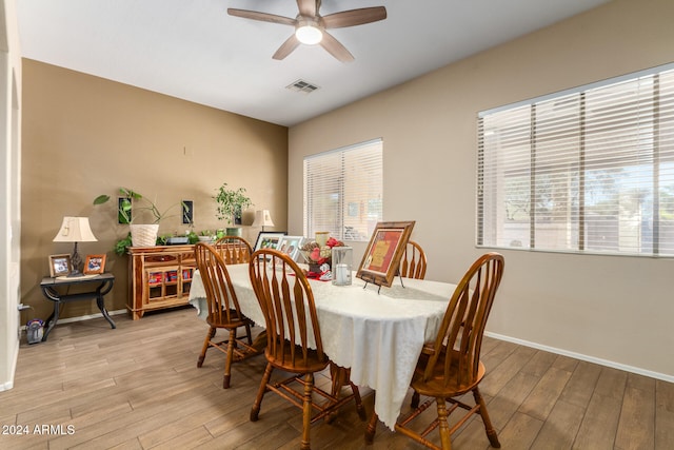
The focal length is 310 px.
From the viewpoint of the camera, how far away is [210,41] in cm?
297

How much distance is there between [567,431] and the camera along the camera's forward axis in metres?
1.68

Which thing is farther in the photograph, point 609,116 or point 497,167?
point 497,167

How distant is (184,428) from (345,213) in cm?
335

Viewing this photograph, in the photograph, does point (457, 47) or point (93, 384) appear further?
point (457, 47)

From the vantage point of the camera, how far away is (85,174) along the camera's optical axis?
364 centimetres

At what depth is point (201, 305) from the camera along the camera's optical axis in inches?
102

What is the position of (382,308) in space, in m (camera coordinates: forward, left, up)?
(1.41, -0.21, -0.37)

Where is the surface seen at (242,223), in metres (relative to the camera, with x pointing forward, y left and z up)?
(5.03, 1.51, 0.02)

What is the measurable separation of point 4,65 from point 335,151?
3.45m

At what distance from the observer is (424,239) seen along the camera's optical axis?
359 cm

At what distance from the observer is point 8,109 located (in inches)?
83.1

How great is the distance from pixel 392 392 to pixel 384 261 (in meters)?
0.65

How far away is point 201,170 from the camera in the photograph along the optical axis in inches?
179

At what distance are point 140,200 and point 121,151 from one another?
0.63 metres

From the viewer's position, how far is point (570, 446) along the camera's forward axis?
5.15 feet

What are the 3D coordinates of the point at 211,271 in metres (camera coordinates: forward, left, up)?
(2.11, 0.85, -0.31)

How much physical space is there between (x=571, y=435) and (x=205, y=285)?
2357mm

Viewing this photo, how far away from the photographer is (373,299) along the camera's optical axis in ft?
5.10

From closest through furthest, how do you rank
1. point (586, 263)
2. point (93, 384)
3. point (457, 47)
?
point (93, 384) < point (586, 263) < point (457, 47)

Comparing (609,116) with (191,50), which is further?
(191,50)

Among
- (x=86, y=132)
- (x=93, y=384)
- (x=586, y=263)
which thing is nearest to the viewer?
(x=93, y=384)

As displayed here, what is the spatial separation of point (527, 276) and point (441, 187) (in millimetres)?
1216
